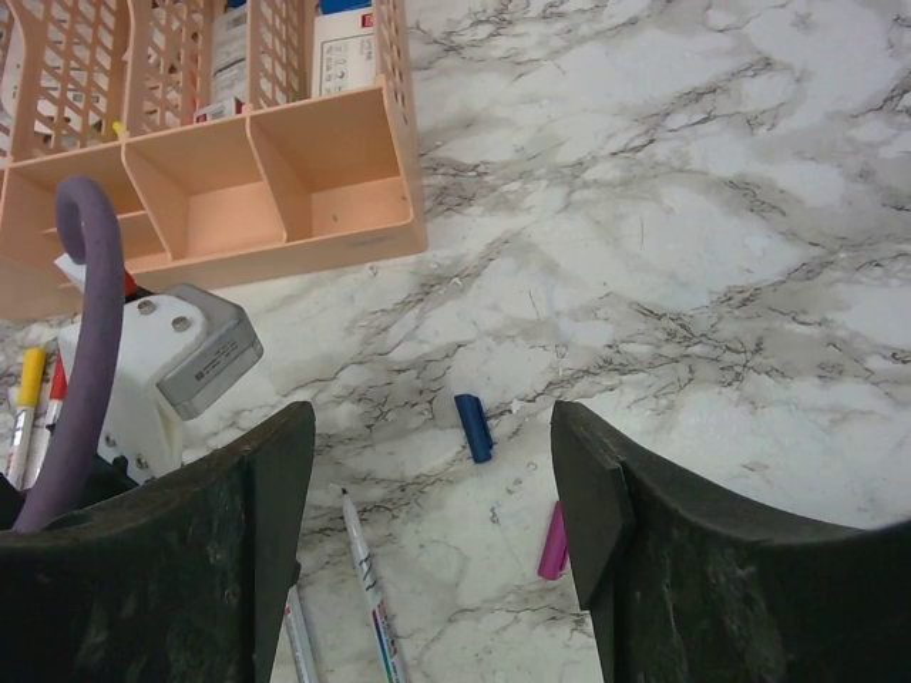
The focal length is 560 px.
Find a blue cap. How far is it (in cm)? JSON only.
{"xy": [470, 406], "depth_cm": 33.5}
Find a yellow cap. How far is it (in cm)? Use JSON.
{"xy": [33, 366], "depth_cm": 39.3}
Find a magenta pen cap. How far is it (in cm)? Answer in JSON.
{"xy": [555, 555], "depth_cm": 30.7}
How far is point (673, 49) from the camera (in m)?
0.388
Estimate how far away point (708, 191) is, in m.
0.356
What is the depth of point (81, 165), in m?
0.343
